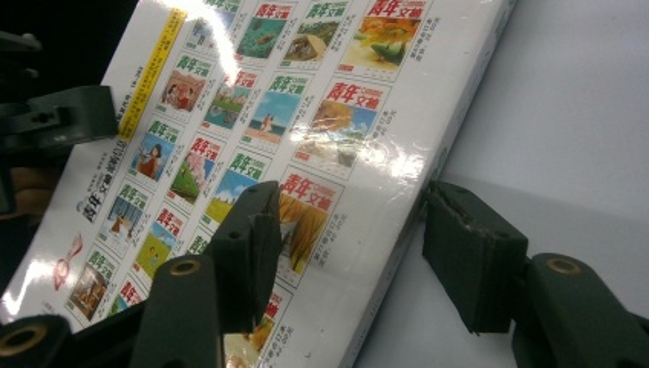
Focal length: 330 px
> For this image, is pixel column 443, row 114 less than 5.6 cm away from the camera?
No
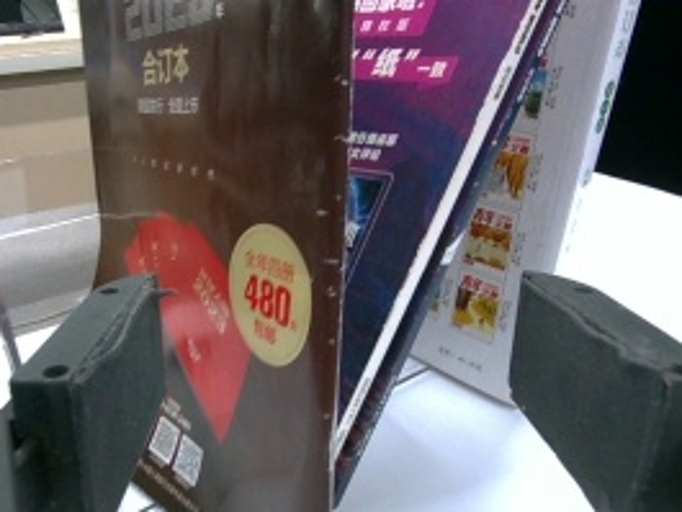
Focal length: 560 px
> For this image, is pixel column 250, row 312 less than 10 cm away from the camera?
No
